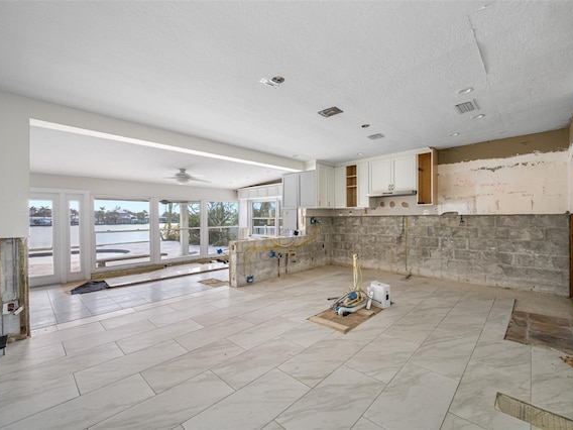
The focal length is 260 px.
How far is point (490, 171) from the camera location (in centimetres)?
466

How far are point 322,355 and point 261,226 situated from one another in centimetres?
670

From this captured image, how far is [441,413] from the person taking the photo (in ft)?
5.79

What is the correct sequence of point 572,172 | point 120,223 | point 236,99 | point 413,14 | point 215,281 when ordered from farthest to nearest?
point 120,223 > point 215,281 > point 572,172 > point 236,99 > point 413,14

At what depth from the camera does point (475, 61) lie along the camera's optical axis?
2245mm

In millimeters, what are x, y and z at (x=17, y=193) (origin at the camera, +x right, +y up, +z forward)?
(-2878, 232, 2828)

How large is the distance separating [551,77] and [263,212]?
7402 mm

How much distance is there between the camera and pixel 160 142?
3941mm

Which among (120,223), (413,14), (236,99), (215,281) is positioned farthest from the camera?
(120,223)

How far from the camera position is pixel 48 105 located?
3.03 meters

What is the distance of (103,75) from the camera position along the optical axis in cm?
247

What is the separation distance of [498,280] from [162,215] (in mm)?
8290

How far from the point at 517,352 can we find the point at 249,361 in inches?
104

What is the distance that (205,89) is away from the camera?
275cm

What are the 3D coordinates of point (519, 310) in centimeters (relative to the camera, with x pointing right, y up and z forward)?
(328, -134, 354)

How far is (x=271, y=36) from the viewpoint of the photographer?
195 cm

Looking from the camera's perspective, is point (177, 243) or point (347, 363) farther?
point (177, 243)

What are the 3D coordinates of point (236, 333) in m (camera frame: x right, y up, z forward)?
(-0.58, -1.39, 3.02)

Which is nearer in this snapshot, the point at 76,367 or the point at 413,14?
the point at 413,14

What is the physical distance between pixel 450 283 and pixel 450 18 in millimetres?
4662

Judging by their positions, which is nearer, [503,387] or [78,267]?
[503,387]

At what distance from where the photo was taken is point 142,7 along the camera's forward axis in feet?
5.52

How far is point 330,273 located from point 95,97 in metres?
5.22
